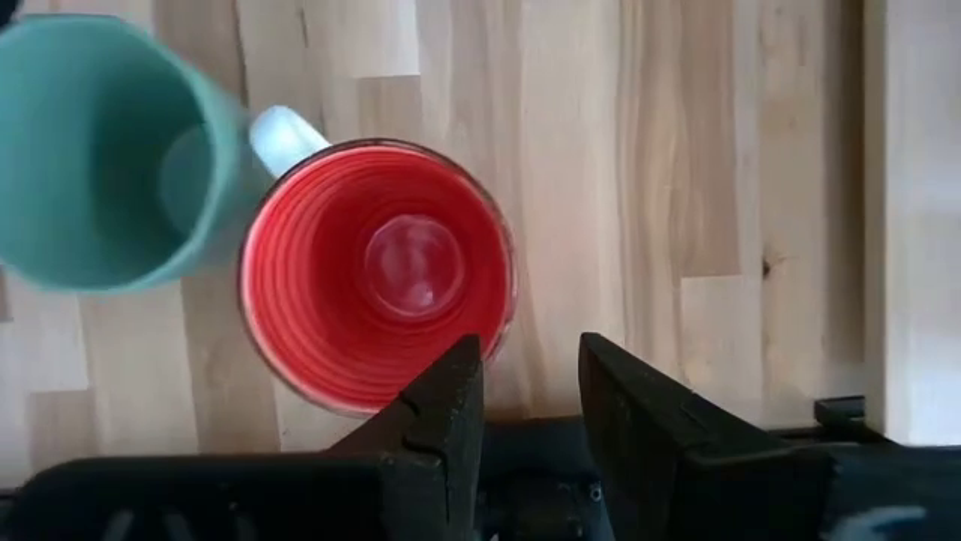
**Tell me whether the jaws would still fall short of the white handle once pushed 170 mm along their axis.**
No.

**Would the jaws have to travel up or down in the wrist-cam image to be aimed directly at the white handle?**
up

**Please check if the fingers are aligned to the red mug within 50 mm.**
No.

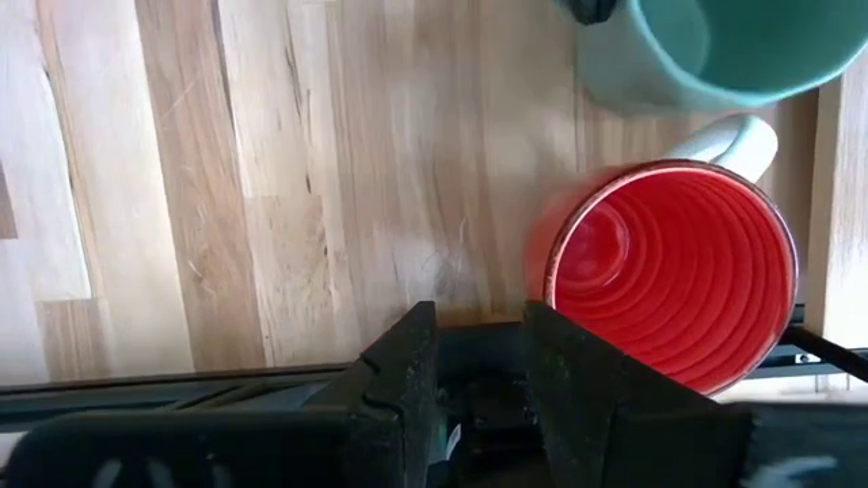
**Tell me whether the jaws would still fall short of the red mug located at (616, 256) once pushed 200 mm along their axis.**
No.

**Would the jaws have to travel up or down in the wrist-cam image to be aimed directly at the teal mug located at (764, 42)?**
up

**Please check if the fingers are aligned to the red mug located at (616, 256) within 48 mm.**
No.

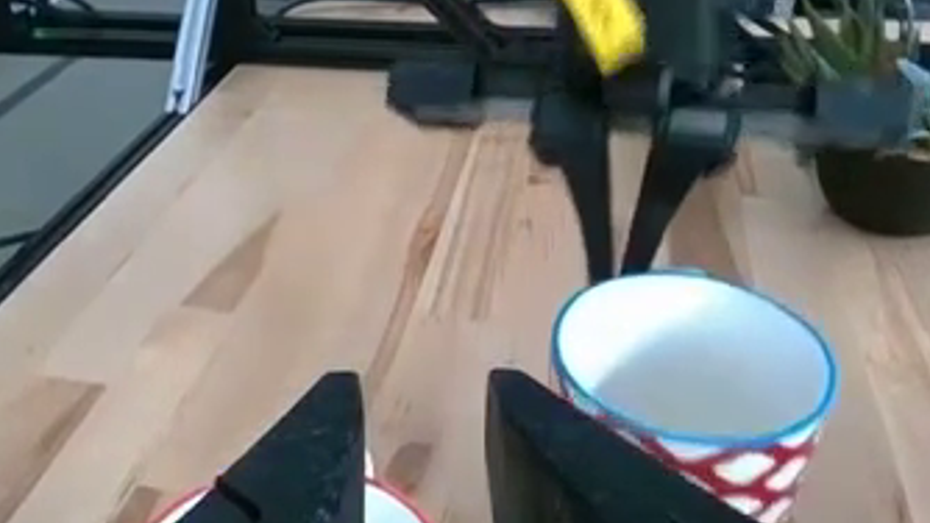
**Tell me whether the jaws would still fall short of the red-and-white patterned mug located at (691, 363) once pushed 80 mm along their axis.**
Yes.

